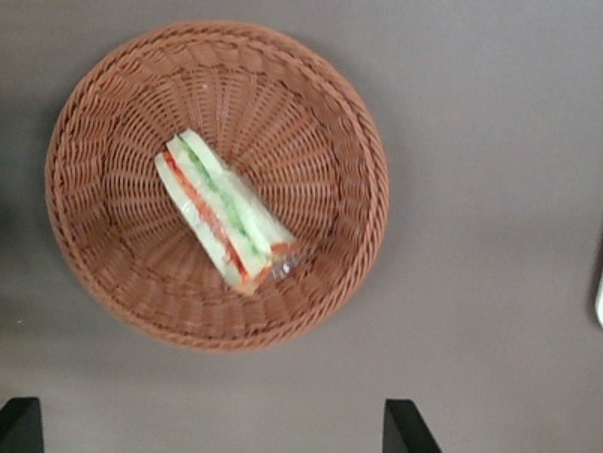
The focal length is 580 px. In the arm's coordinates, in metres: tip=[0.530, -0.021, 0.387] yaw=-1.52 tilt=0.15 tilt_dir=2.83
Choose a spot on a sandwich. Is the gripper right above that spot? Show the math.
Sandwich: at (228, 218)
Going straight down, the gripper lands at: (266, 154)
Gap right in the image ≈ -0.026 m
Gap up in the image ≈ -0.035 m
Image right, in the arm's axes = (cos(yaw), sin(yaw)) = (cos(-1.52), sin(-1.52)) = (0.051, -0.999)
Image up, in the arm's axes = (-sin(yaw), cos(yaw)) = (0.999, 0.051)
Move = gap right × image right + gap up × image up = -0.026 × (0.051, -0.999) + (-0.035) × (0.999, 0.051) = (-0.036, 0.024) m
New position = tip + move = (0.530, -0.021) + (-0.036, 0.024) = (0.494, 0.003) m
Distance to move = √((-0.036)² + 0.024²) = 0.043 m
Lined up (within 0.02 m)? 0.043 ≥ 0.02, so no
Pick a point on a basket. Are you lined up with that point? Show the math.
Basket: at (99, 260)
Going straight down, the gripper lands at: (266, 154)
Gap right in the image ≈ -0.153 m
Gap up in the image ≈ -0.095 m
Image right, in the arm's axes = (cos(yaw), sin(yaw)) = (cos(-1.52), sin(-1.52)) = (0.051, -0.999)
Image up, in the arm's axes = (-sin(yaw), cos(yaw)) = (0.999, 0.051)
Move = gap right × image right + gap up × image up = -0.153 × (0.051, -0.999) + (-0.095) × (0.999, 0.051) = (-0.103, 0.148) m
New position = tip + move = (0.530, -0.021) + (-0.103, 0.148) = (0.427, 0.127) m
Distance to move = √((-0.103)² + 0.148²) = 0.180 m
Lined up (within 0.02 m)? 0.180 ≥ 0.02, so no
